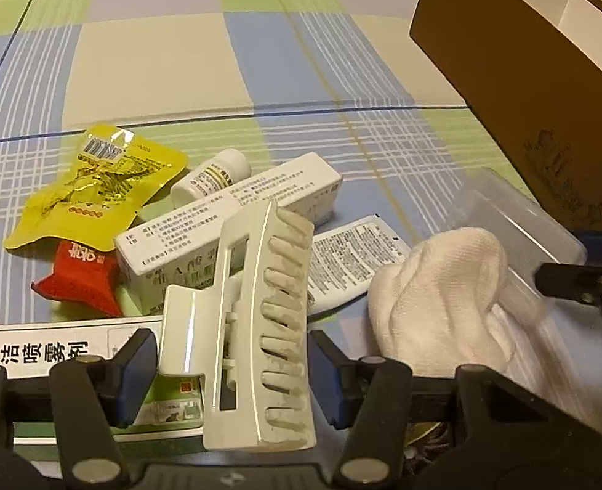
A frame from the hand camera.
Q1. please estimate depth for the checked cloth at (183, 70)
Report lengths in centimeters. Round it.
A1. ~35 cm

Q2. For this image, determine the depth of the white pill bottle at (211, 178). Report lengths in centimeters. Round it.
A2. ~25 cm

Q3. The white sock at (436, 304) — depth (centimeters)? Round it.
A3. ~19 cm

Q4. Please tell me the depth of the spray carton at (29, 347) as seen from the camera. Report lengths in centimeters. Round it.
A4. ~16 cm

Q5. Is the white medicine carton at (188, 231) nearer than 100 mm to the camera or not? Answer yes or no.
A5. no

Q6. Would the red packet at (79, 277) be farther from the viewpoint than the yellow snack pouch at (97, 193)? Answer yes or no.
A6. no

